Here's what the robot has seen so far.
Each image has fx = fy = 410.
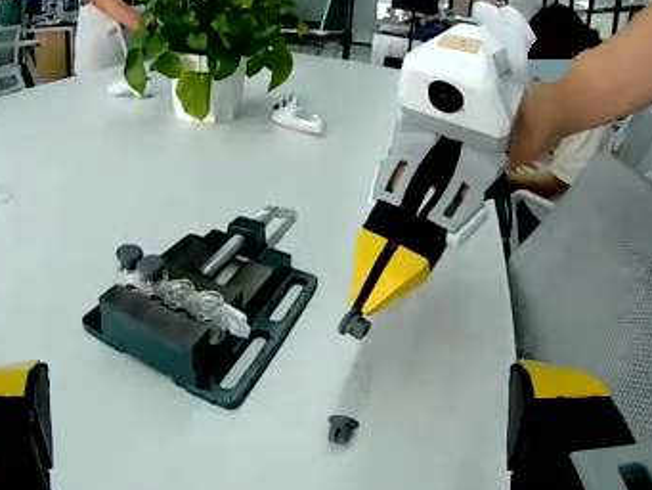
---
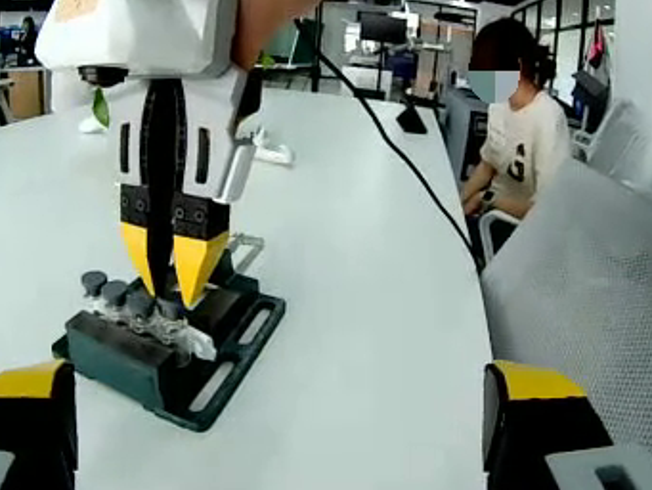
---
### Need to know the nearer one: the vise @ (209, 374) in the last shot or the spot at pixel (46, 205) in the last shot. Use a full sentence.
The vise @ (209, 374) in the last shot and the spot at pixel (46, 205) in the last shot differ in depth, and the closer of them is the vise @ (209, 374) in the last shot.

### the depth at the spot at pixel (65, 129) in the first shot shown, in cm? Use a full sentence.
From the look of it, the spot at pixel (65, 129) in the first shot shown is 60.8 centimetres from the camera.

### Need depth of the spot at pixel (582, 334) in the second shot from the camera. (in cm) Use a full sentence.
The z-distance from the camera to the spot at pixel (582, 334) in the second shot is 27.1 centimetres.

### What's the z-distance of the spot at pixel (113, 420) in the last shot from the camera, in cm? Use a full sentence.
The spot at pixel (113, 420) in the last shot is at a depth of 21.3 centimetres.

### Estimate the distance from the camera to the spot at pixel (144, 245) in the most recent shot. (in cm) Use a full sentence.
The spot at pixel (144, 245) in the most recent shot is at a depth of 20.7 centimetres.

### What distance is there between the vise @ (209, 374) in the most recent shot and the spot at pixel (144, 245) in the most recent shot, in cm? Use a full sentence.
The distance of the vise @ (209, 374) in the most recent shot from the spot at pixel (144, 245) in the most recent shot is about 11.1 centimetres.

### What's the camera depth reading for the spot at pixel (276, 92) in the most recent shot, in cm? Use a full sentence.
Looking through the camera, the spot at pixel (276, 92) in the most recent shot is about 159.7 centimetres away.

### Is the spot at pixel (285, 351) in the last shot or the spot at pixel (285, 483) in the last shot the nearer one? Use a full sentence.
Depth-wise, of the spot at pixel (285, 351) in the last shot and the spot at pixel (285, 483) in the last shot, the nearer is the spot at pixel (285, 483) in the last shot.

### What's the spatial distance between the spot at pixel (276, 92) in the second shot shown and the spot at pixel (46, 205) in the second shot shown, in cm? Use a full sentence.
distance from the spot at pixel (276, 92) in the second shot shown to the spot at pixel (46, 205) in the second shot shown is roughly 129.7 centimetres

